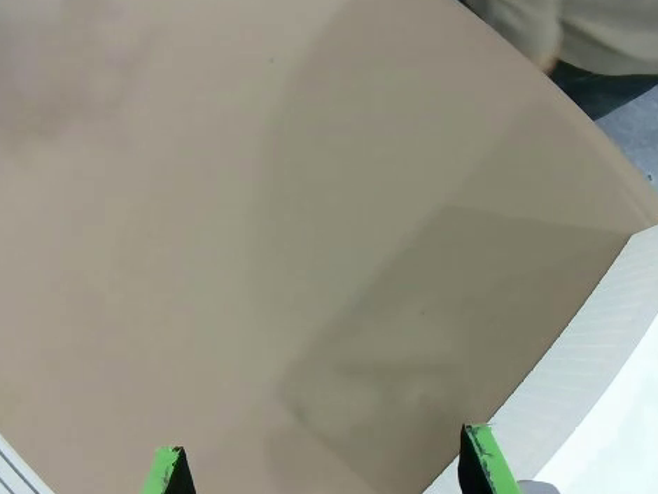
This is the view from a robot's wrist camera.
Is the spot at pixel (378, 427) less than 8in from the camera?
no

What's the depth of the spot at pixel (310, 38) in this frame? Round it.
43cm

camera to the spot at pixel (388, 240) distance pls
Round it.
40cm

